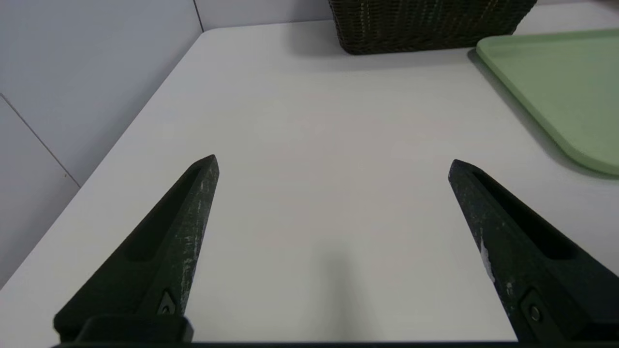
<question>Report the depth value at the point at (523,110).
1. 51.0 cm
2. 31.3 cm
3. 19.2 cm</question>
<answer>2. 31.3 cm</answer>
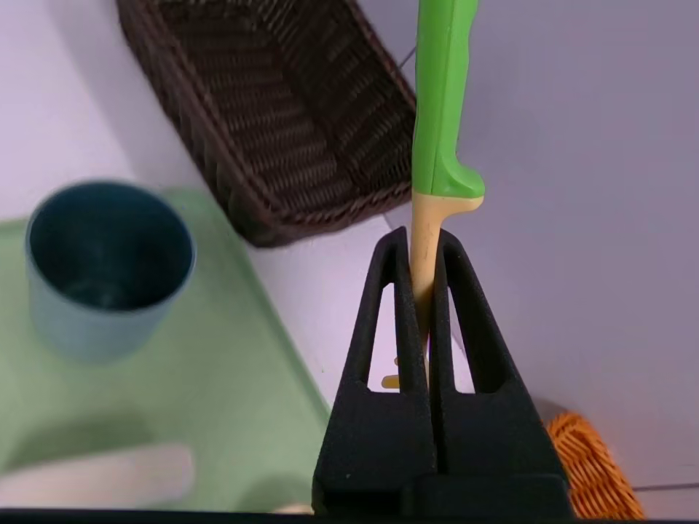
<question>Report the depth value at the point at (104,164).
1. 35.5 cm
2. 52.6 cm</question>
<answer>1. 35.5 cm</answer>
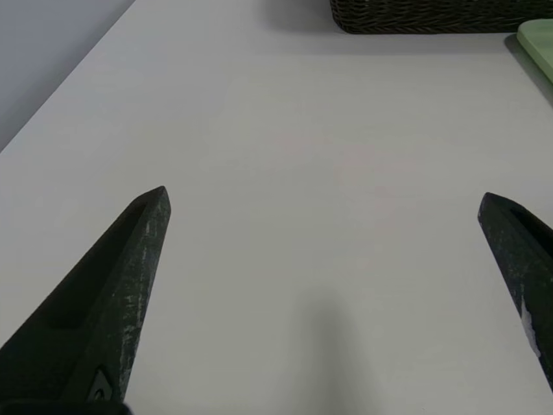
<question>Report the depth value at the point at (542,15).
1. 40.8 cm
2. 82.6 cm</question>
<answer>1. 40.8 cm</answer>
